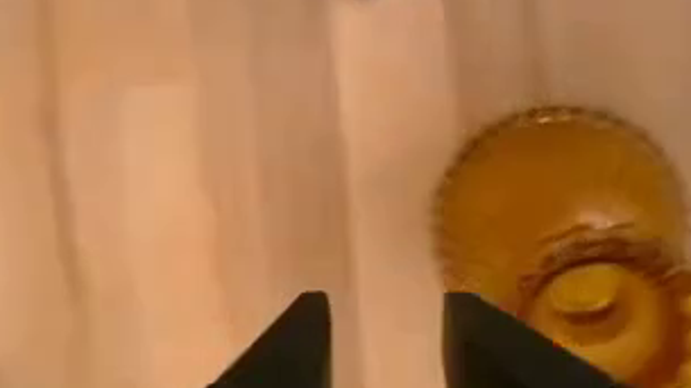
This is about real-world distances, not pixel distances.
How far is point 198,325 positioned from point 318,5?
0.10m

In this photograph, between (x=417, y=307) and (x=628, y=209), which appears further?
(x=417, y=307)

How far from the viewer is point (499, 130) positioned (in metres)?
0.20

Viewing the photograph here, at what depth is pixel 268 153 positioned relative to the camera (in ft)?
0.71

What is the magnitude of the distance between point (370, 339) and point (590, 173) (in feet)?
0.27

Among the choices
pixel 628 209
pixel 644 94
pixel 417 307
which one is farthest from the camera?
pixel 417 307

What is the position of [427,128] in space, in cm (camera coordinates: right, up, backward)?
(2.3, 1.9, -20.8)

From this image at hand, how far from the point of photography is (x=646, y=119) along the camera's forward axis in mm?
196

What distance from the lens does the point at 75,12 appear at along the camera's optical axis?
0.22 metres

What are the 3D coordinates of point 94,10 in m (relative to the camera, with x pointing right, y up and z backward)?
(-0.077, 0.056, -0.222)

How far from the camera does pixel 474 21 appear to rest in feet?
0.66

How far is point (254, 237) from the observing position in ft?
0.73

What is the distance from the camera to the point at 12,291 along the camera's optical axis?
0.796 feet

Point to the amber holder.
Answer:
(587, 257)

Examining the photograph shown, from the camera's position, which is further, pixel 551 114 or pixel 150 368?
pixel 150 368

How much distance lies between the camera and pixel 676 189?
195 mm

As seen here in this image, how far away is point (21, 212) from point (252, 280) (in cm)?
8.1

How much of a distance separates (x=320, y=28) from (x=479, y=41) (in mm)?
45
